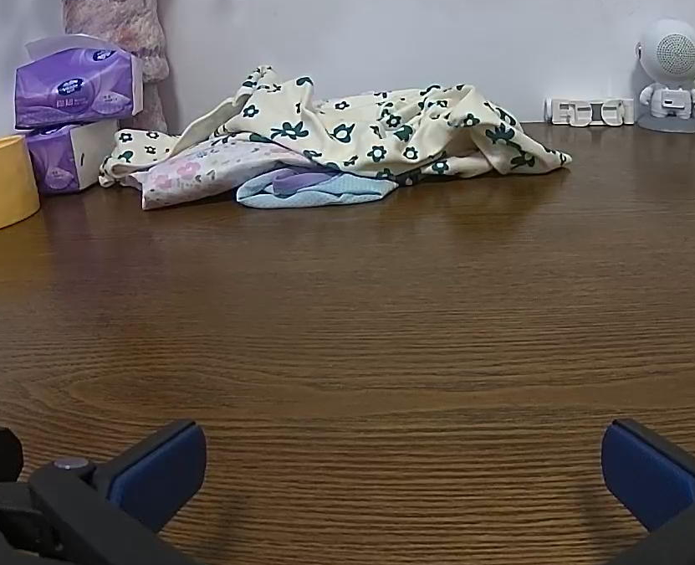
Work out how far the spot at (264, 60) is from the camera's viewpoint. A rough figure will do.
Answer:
78 cm
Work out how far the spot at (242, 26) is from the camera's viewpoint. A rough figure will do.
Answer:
76 cm
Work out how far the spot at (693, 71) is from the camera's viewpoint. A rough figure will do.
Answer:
61 cm
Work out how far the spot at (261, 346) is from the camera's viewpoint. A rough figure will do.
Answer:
29 cm
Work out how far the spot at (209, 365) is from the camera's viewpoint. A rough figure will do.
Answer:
28 cm
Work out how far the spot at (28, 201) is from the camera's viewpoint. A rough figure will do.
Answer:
57 cm
